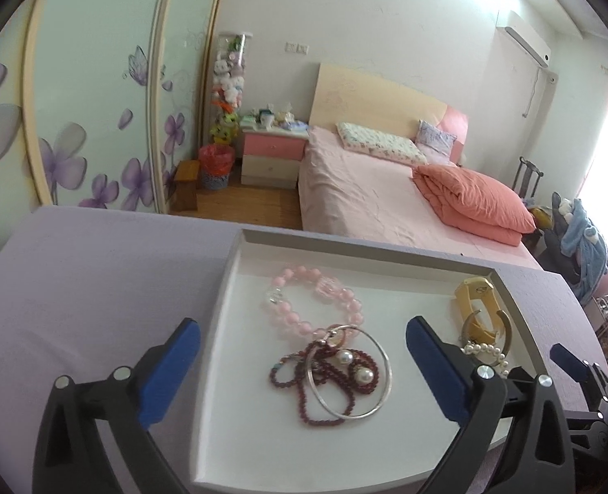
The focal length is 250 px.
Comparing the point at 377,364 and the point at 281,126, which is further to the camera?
the point at 281,126

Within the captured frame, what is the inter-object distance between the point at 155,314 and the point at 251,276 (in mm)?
94

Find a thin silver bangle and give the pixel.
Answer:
[387,377]

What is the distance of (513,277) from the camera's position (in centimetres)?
33.1

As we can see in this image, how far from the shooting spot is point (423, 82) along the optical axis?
65.20 inches

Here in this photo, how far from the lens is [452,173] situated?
1.13 m

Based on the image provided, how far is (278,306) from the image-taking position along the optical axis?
0.660ft

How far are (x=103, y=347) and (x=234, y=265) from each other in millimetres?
135

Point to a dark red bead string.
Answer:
(305, 401)

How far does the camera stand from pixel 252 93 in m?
1.70

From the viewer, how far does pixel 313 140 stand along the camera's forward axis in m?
1.64

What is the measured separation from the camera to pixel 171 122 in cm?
123.6

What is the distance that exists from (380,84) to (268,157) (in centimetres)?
109.9

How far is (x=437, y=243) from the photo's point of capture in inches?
37.11

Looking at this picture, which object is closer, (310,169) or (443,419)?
(443,419)

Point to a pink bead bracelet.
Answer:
(293, 276)

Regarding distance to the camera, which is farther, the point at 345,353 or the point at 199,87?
the point at 199,87

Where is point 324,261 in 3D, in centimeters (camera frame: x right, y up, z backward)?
(2.0, -1.4, -24.6)

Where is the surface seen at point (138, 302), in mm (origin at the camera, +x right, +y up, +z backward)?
(-144, -47, -178)

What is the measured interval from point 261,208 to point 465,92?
218.1 centimetres
